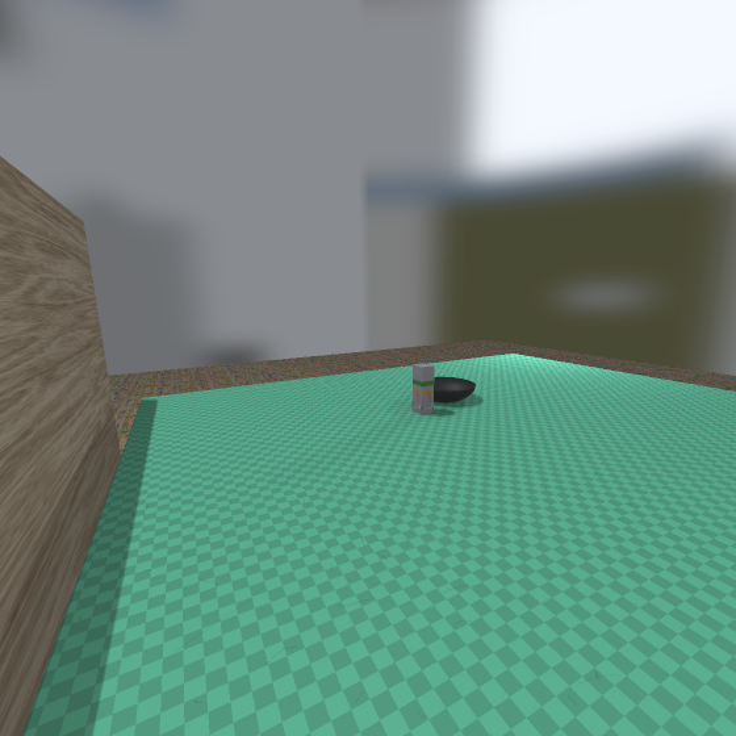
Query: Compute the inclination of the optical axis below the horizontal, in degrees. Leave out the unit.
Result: 11
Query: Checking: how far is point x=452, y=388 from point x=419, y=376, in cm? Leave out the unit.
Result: 14
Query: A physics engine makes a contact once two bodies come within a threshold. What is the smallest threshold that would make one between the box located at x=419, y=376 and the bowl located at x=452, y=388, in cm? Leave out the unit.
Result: 2
